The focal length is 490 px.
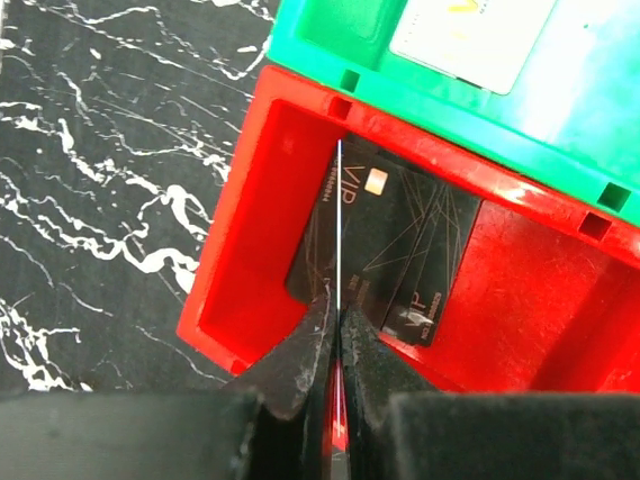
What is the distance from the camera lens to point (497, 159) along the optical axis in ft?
0.481

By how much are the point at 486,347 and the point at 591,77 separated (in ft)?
0.422

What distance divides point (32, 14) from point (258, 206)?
25.4 cm

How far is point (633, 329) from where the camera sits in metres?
0.169

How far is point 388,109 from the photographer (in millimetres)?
159

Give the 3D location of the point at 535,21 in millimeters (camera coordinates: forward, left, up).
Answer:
(200, -91, 92)

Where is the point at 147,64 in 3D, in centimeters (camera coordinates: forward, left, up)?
(29.9, 10.3, 10.5)

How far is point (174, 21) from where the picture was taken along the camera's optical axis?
28.5 centimetres

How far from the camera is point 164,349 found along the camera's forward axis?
328 millimetres

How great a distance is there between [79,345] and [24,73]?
7.73 inches

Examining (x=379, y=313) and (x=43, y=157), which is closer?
(x=379, y=313)

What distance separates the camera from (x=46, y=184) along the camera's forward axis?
35.4 cm

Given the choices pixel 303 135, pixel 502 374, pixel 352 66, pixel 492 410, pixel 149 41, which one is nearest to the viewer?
pixel 492 410

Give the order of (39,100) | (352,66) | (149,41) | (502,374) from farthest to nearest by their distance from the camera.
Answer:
(39,100) → (149,41) → (502,374) → (352,66)

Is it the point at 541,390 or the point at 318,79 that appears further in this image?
the point at 541,390

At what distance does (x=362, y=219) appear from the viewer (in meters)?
0.238

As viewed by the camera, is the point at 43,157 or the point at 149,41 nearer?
the point at 149,41

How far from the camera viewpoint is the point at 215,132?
284 mm

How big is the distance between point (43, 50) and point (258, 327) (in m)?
0.255

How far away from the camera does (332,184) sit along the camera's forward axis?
241 millimetres

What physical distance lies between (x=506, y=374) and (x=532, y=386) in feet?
0.041

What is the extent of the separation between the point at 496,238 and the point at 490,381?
70 millimetres

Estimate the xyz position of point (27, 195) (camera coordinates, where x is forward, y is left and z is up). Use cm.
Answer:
(36.5, 21.3, 3.3)
